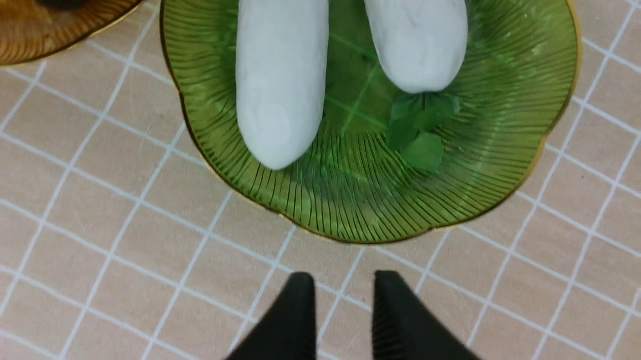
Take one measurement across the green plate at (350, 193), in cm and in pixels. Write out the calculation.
True span: about 14.4 cm
Edges: (370, 35), (370, 243)
Span in pixels = 243 - 35 = 208 px
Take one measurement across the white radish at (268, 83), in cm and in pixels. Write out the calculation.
True span: about 5.2 cm
Edges: (236, 83), (324, 85)
Span in pixels = sqrt((324 - 236)^2 + (85 - 83)^2) = 88 px
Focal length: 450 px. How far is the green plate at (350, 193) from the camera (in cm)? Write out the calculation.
Distance from the camera = focal length * true span / span in pixels = 450 * 14.4 / 208 = 31.2 cm
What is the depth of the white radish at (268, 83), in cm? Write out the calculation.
Distance from the camera = focal length * true span / span in pixels = 450 * 5.2 / 88 = 26.6 cm
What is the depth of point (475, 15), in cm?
32.0
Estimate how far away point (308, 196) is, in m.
0.30
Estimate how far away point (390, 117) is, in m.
0.30
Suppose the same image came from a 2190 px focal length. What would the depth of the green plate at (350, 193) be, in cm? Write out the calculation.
Distance from the camera = focal length * true span / span in pixels = 2190 * 14.4 / 208 = 151.6 cm
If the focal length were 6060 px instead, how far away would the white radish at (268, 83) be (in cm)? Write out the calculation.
Distance from the camera = focal length * true span / span in pixels = 6060 * 5.2 / 88 = 358.1 cm
